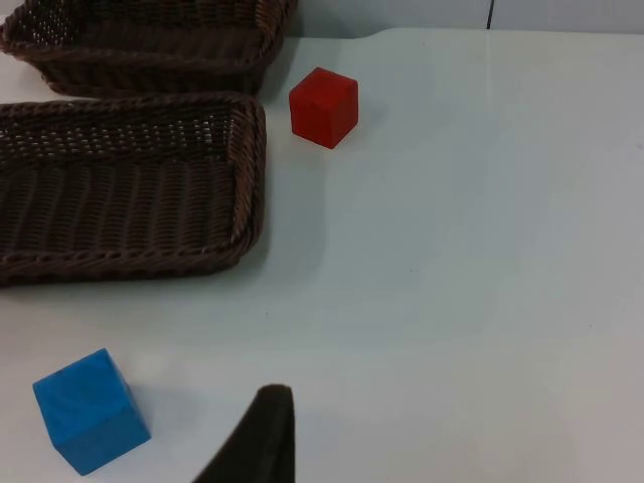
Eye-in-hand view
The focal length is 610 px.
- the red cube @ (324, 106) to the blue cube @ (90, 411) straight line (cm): 32.9
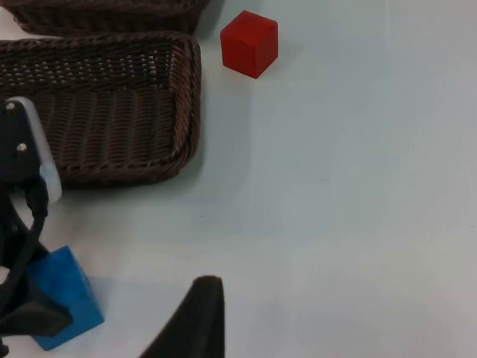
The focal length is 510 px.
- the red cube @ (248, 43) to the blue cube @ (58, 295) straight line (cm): 32.6
